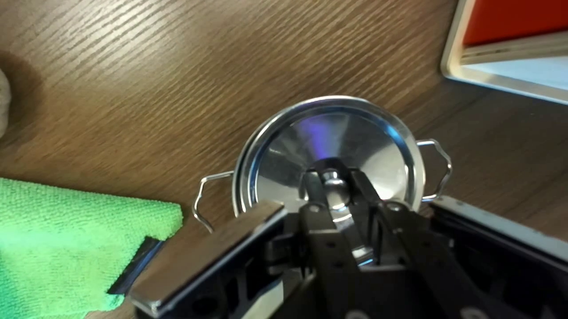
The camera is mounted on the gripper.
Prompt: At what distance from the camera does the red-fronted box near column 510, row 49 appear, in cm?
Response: 14.8 centimetres.

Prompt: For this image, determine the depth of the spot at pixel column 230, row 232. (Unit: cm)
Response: 10.9 centimetres.

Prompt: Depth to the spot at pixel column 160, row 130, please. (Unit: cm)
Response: 20.2 centimetres.

